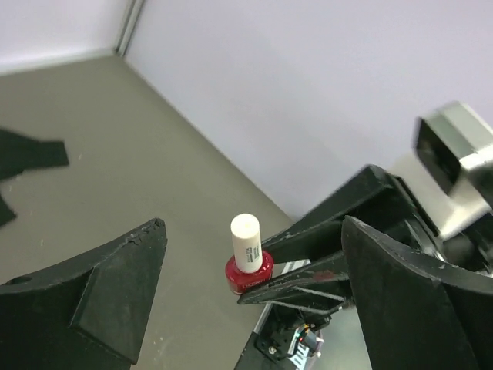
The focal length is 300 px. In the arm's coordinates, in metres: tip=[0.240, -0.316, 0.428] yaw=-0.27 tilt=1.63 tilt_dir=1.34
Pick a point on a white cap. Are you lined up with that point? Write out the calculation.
White cap: pixel (245, 227)
Spot straight below the gripper: (237, 237)
Error right in the image ~ 0.002 m
Error up in the image ~ 0.007 m
Image right, in the arm's axes = (cos(yaw), sin(yaw)) = (cos(-0.27), sin(-0.27)) = (0.964, -0.267)
Image up, in the arm's axes = (-sin(yaw), cos(yaw)) = (0.267, 0.964)
Move = error right * image right + error up * image up = 0.002 * (0.964, -0.267) + 0.007 * (0.267, 0.964) = (0.004, 0.006) m
Goal = tip + move = (0.240, -0.316) + (0.004, 0.006) = (0.244, -0.310) m
Length of the move = sqrt(0.004**2 + 0.006**2) = 0.007 m
Lined up (within 0.02 m)? 0.007 < 0.02, so yes
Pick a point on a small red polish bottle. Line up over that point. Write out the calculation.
Small red polish bottle: pixel (249, 267)
Spot straight below the gripper: (237, 237)
Error right in the image ~ 0.022 m
Error up in the image ~ 0.001 m
Image right, in the arm's axes = (cos(yaw), sin(yaw)) = (cos(-0.27), sin(-0.27)) = (0.964, -0.267)
Image up, in the arm's axes = (-sin(yaw), cos(yaw)) = (0.267, 0.964)
Move = error right * image right + error up * image up = 0.022 * (0.964, -0.267) + 0.001 * (0.267, 0.964) = (0.021, -0.005) m
Goal = tip + move = (0.240, -0.316) + (0.021, -0.005) = (0.261, -0.321) m
Length of the move = sqrt(0.021**2 + (-0.005)**2) = 0.022 m
Already lined up (within 0.02 m)? 0.022 >= 0.02, so no
